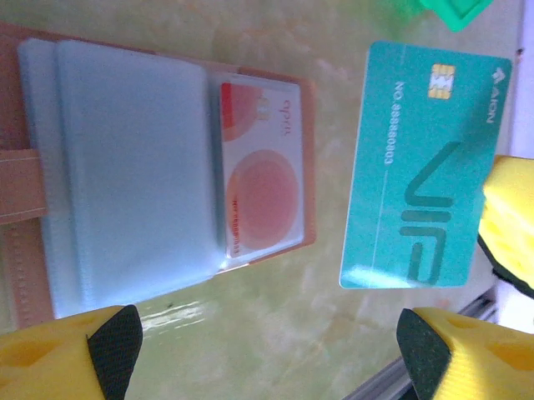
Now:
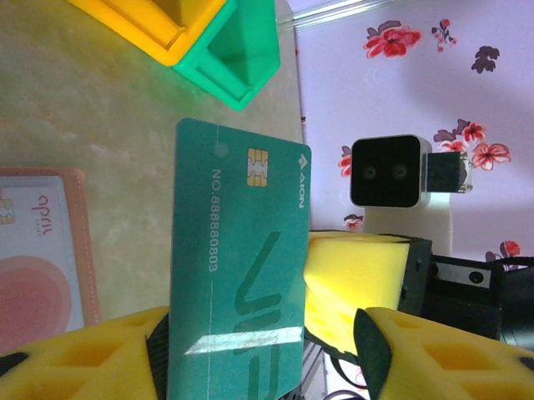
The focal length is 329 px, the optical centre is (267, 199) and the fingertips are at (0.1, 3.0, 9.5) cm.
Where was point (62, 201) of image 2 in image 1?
[299, 108]
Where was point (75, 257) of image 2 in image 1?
[303, 162]
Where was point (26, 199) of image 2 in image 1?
[276, 101]
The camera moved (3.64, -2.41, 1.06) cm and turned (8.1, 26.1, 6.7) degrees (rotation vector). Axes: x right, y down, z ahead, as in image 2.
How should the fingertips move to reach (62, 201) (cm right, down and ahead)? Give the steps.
Match in image 1: (299, 108)
Lens distortion: small
Without the rotation = (299, 108) rotated by (-8.1, -26.1, -6.7) degrees = (136, 159)
Disparity in x = 136 - 62 = 74 px
Pixels from centre = 136 - 267 = -131 px
Depth = (focal length * move right - pixels from centre * move ahead) / disparity = (329 * 3.64 - (-131) * 1.06) / 74 = (1197.56 - (-138.86)) / 74 = 1336.42 / 74 = 18.1 cm
Right of the camera = (x - centre x) * depth / focal length = (62 - 267) * 18.1 / 329 = -11.3 cm
Down from the camera = (y - centre y) * depth / focal length = (201 - 199) * 18.1 / 329 = 0.1 cm
Offset = (right, down, depth) - fingertips = (-11.3, 0.1, 18.1) - (0.1, 3.0, 9.5) = (-11.4, -2.9, 8.6) cm
If I closed now, would that point be between the fingertips? no
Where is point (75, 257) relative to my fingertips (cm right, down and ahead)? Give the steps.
Match in image 1: (303, 162)
Lens distortion: small
Without the rotation = (303, 162) rotated by (-8.1, -26.1, -6.7) degrees = (146, 214)
Disparity in x = 146 - 75 = 71 px
Pixels from centre = 146 - 267 = -121 px
Depth = (focal length * move right - pixels from centre * move ahead) / disparity = (329 * 3.64 - (-121) * 1.06) / 71 = (1197.56 - (-128.26)) / 71 = 1325.82 / 71 = 18.7 cm
Right of the camera = (x - centre x) * depth / focal length = (75 - 267) * 18.7 / 329 = -10.9 cm
Down from the camera = (y - centre y) * depth / focal length = (257 - 199) * 18.7 / 329 = 3.3 cm
Offset = (right, down, depth) - fingertips = (-10.9, 3.3, 18.7) - (0.1, 3.0, 9.5) = (-11.0, 0.3, 9.2) cm
If I closed now, would that point be between the fingertips? no
